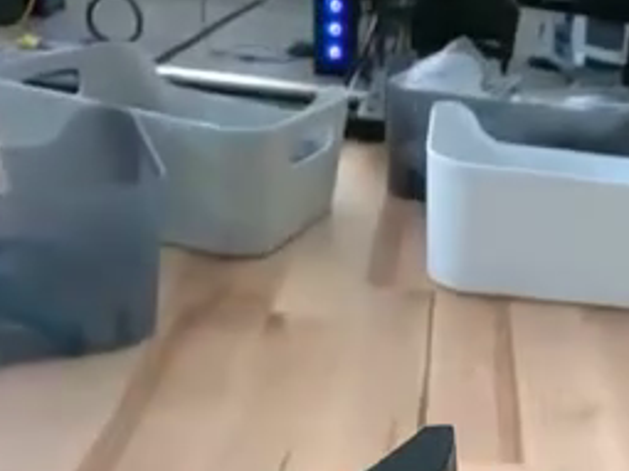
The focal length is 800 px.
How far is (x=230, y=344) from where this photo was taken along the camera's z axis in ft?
1.035

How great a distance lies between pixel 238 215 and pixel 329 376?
0.113 metres

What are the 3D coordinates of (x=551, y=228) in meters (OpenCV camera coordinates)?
(0.104, -0.004, 0.344)

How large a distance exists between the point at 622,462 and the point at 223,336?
0.519 feet

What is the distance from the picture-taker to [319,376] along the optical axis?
303 mm

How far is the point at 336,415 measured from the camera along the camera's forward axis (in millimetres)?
282

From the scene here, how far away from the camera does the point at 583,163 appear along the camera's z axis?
0.428 meters

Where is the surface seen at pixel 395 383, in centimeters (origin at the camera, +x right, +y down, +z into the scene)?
(3.0, 5.5, 29.6)

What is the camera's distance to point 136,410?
279mm

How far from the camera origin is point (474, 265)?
357 mm

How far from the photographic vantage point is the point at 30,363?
12.38 inches

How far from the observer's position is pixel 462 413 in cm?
28.3

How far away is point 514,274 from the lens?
35.9 cm

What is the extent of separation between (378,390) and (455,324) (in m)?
0.057

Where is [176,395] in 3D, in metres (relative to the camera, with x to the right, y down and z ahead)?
(-0.046, 0.055, 0.286)
